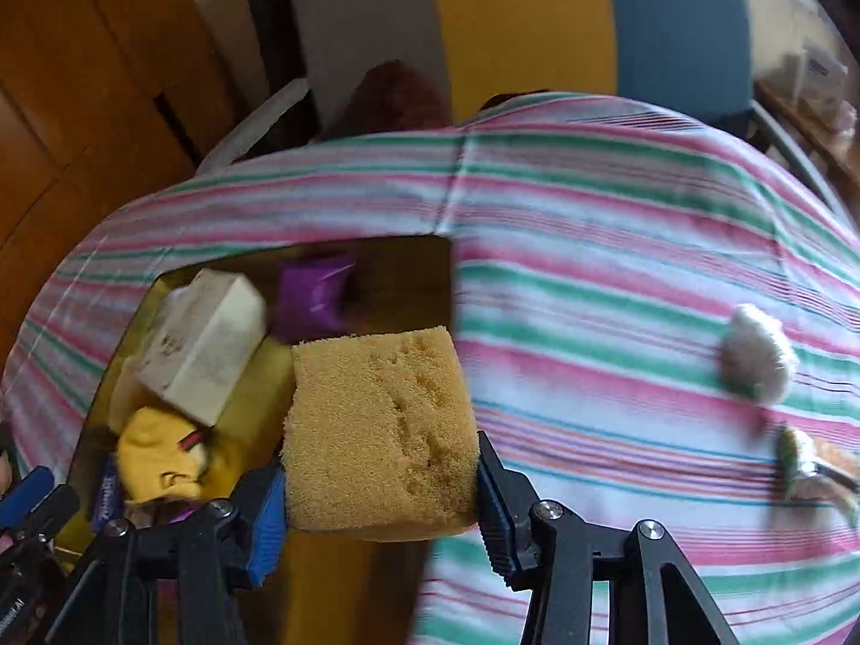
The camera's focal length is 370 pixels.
Sorting items by how far they are from the camera, closest first, does the sponge come after the purple snack packet at 308,313? No
With pixel rows counted downward from the top edge, which has the larger row number, the purple snack packet at 308,313 or the sponge? The sponge
